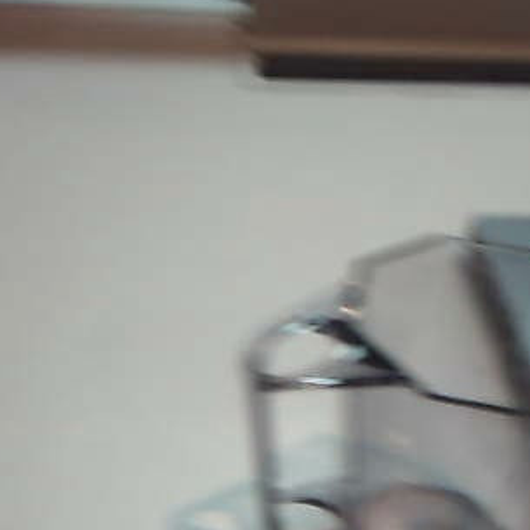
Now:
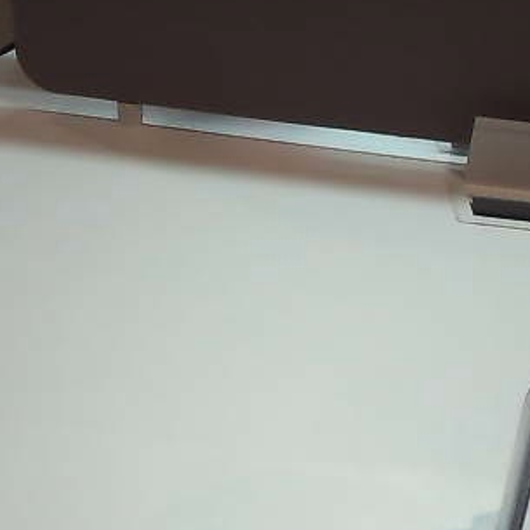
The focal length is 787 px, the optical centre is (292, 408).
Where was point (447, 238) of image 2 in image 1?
[234, 112]
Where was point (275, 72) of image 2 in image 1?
out of view
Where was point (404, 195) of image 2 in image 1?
[186, 61]
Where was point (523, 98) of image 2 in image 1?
out of view
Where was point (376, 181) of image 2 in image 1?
[153, 46]
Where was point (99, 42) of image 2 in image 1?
out of view
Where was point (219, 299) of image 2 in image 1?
out of view
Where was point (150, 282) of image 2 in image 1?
out of view
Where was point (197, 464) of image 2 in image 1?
out of view
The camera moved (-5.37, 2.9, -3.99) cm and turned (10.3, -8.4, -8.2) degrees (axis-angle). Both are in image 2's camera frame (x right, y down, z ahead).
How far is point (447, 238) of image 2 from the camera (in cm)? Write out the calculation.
In image 1: (234, 112)
Lens distortion: small
Without the rotation = (234, 112) rotated by (-10.3, 8.4, 8.2) degrees = (381, 267)
Parallax in x = 381 - 447 = -66 px
Pixels from centre = 381 - 292 = 89 px
Depth = (focal length * move right - pixels from centre * move ahead) / parallax = (787 * (-5.37) - 89 * (-3.99)) / (-66) = (-4226.19 - (-355.11)) / (-66) = -3871.08 / (-66) = 58.7 cm
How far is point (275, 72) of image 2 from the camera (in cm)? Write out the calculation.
In image 1: out of view, so can't triangulate
Depth by eye: about 70.1 cm
